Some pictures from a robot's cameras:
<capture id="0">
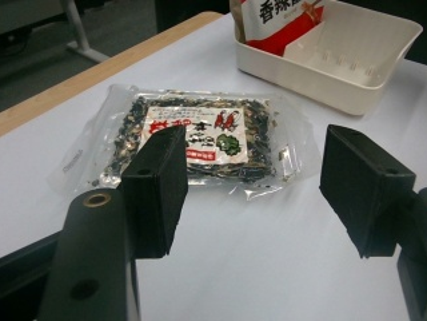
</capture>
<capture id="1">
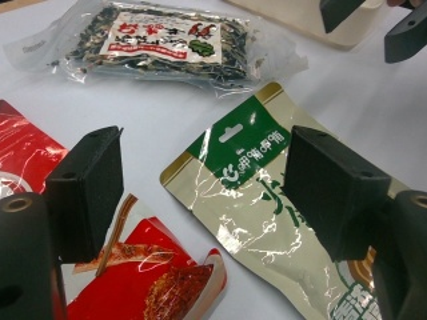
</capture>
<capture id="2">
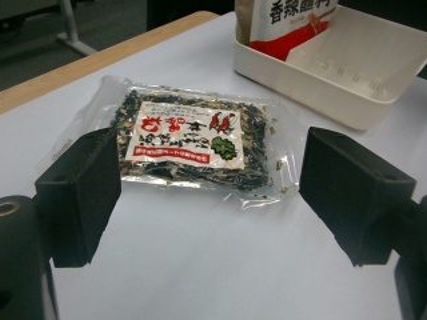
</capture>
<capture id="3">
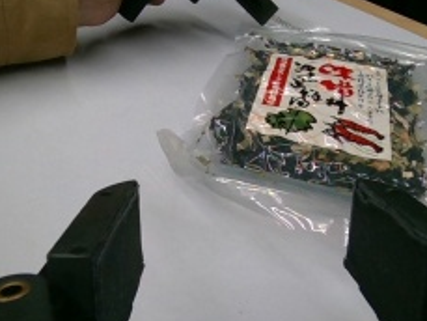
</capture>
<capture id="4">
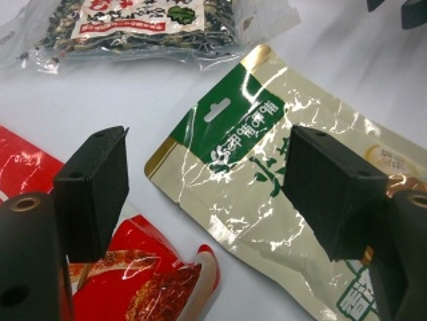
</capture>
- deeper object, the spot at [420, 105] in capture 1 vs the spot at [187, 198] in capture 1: The spot at [420, 105] in capture 1.
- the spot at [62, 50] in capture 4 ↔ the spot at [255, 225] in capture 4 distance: 212 mm.
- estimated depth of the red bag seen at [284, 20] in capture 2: 389 mm.
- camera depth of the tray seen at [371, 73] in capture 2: 449 mm.
